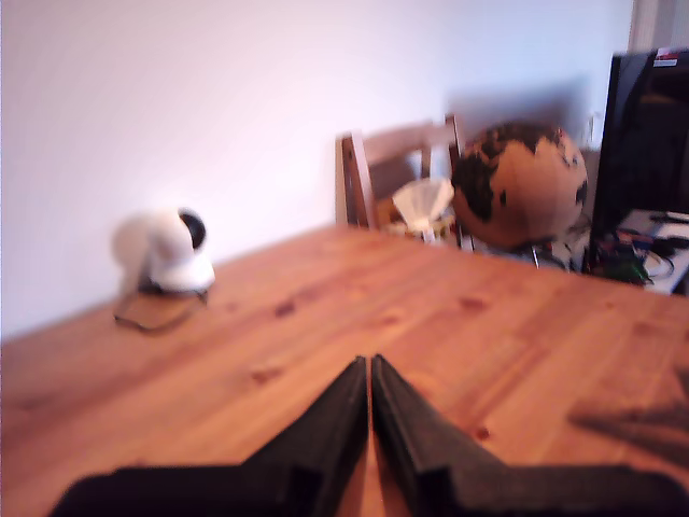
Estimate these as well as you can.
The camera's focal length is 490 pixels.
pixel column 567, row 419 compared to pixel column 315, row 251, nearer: pixel column 567, row 419
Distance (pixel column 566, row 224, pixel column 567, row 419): 0.612m
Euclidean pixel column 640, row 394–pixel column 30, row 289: 0.685m
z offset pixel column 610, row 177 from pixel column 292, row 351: 0.680m
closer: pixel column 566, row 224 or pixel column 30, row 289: pixel column 30, row 289
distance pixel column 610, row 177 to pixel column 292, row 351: 1.025m
